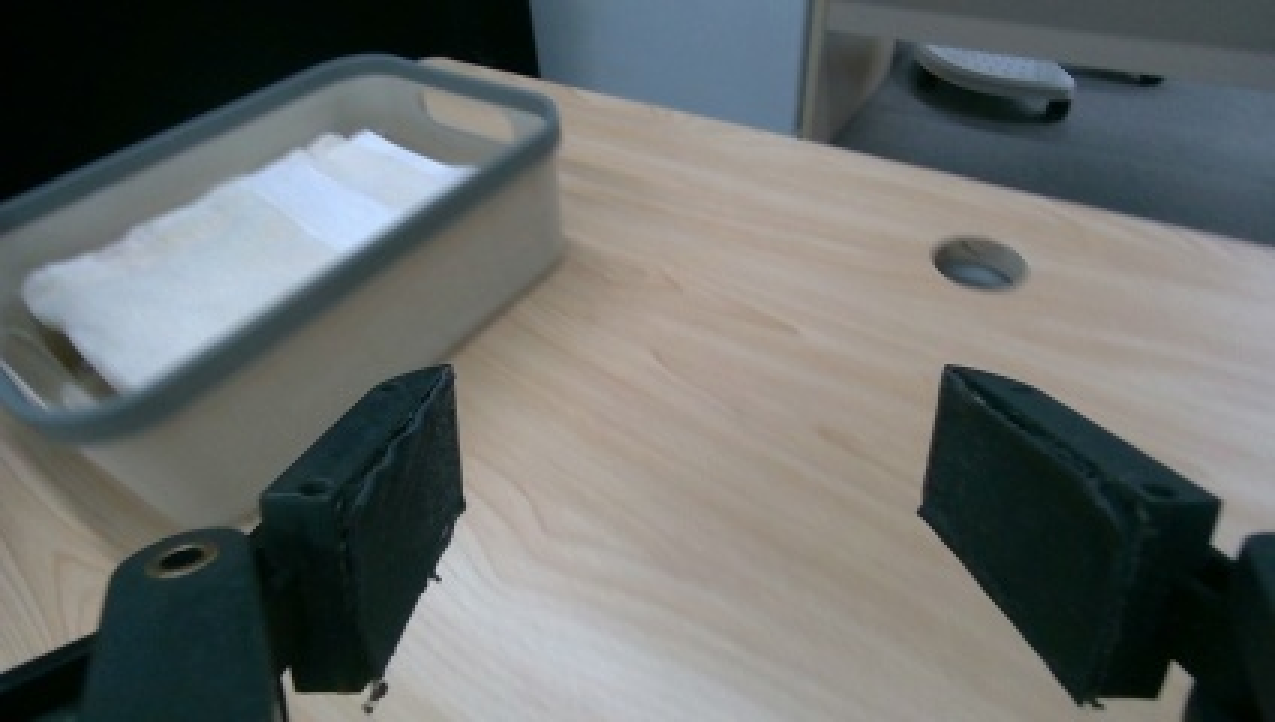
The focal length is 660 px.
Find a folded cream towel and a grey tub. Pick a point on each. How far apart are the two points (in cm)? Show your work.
Folded cream towel: at (227, 251), depth ≈ 32.9 cm
Grey tub: at (452, 257), depth ≈ 30.8 cm
Gap across the image ≈ 12.1 cm
Depth gap = 32.9 - 30.8 = 2.1 cm
Total distance = √(gap across the image² + depth gap²) = √(12.1² + 2.1²) = 12.3 cm
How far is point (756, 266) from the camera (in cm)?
37.5
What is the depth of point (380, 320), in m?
0.287
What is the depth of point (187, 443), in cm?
23.7
